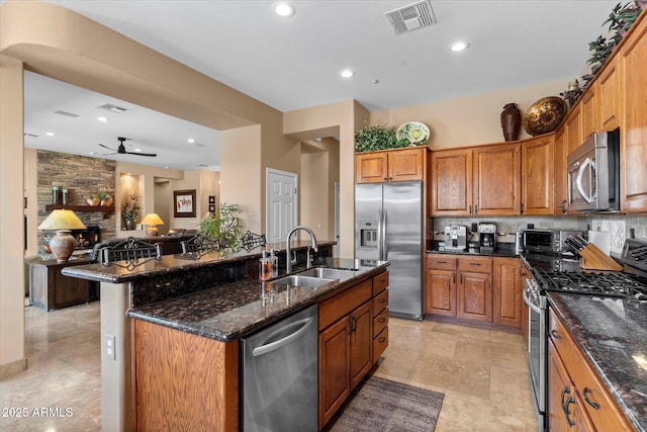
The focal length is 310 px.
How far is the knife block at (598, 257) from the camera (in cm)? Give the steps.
Edge pixels: (585, 245), (621, 271)
Physical size ≈ 33.3 cm
Size in pixels = sqrt((621 - 585)^2 + (271 - 245)^2) = 44 px
Depth = focal length * physical size / size in pixels = 310 * 33.3 / 44 = 234.6 cm
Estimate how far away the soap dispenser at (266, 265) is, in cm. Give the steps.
Edge pixels: (264, 249), (263, 281)
Physical size ≈ 21.1 cm
Size in pixels = sqrt((264 - 263)^2 + (281 - 249)^2) = 32 px
Depth = focal length * physical size / size in pixels = 310 * 21.1 / 32 = 204.4 cm
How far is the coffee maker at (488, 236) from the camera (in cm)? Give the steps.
Edge pixels: (487, 222), (487, 250)
Physical size ≈ 37.0 cm
Size in pixels = 250 - 222 = 28 px
Depth = focal length * physical size / size in pixels = 310 * 37.0 / 28 = 409.6 cm
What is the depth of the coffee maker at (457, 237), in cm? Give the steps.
Edge pixels: (455, 224), (455, 249)
Physical size ≈ 33.3 cm
Size in pixels = 249 - 224 = 25 px
Depth = focal length * physical size / size in pixels = 310 * 33.3 / 25 = 412.9 cm
